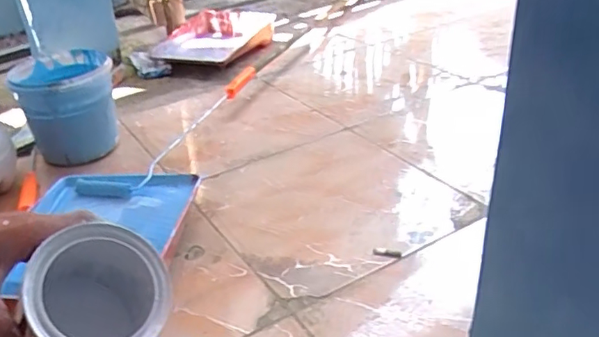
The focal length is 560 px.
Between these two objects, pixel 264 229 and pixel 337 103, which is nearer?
pixel 264 229

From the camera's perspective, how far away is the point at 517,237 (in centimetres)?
39.7

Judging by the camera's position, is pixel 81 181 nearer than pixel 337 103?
Yes

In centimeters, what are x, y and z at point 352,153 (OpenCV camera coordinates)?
(10.7, -3.1, 114.0)

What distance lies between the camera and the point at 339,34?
72.62 inches

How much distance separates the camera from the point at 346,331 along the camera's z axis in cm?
74.7

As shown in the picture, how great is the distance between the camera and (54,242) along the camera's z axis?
1.331 ft

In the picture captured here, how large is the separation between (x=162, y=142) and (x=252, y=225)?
0.396 metres

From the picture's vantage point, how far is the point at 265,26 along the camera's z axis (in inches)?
72.16

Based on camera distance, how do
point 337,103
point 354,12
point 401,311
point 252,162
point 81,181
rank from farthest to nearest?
point 354,12, point 337,103, point 252,162, point 81,181, point 401,311

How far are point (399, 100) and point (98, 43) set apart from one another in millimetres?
897

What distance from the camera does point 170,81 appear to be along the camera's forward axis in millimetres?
1594

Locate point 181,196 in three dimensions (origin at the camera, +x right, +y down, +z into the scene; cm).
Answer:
(-21.1, 5.0, 98.6)

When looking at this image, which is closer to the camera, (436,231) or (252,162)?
(436,231)

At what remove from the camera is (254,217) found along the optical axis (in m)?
0.985

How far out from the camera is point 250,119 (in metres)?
1.327

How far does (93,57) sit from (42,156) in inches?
9.92

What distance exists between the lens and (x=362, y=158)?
1104mm

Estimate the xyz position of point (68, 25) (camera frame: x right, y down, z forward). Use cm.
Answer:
(-66.9, -41.6, 156.2)

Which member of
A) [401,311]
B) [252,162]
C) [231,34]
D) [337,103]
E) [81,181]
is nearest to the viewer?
[401,311]

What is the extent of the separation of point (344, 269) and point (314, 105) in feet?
2.011

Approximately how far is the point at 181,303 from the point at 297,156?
448 millimetres

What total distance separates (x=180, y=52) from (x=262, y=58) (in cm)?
25.0
